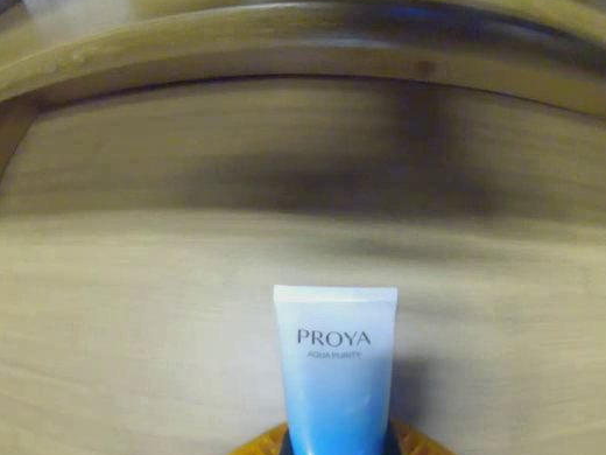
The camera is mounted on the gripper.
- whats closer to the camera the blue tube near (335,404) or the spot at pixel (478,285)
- the blue tube near (335,404)
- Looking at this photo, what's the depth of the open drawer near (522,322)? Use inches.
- 6.0 inches
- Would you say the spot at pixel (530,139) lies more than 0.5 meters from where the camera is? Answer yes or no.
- no
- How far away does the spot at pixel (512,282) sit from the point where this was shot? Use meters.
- 0.162 meters
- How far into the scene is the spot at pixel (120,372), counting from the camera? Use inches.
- 6.0 inches
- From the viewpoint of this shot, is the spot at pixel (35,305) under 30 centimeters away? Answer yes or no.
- yes
